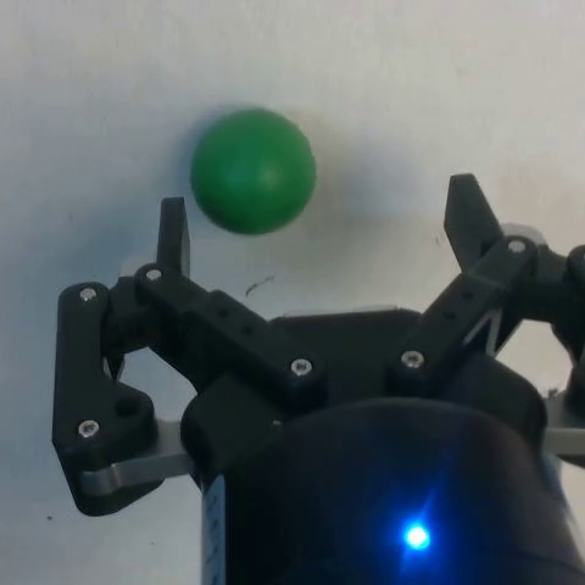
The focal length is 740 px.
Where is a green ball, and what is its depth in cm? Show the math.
Position in the image: (254, 171)
Opposite edges: (192, 192), (311, 152)
Size in the image = √((311 − 192)² + (192 − 152)²) = 126 px
Physical size ≈ 4.3 cm
Distance from the camera = focal length × physical size ÷ size in the image = 740 × 4.3 ÷ 126 = 25.3 cm
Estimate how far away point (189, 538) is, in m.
0.452
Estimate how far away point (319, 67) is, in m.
0.260
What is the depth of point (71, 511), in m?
0.436
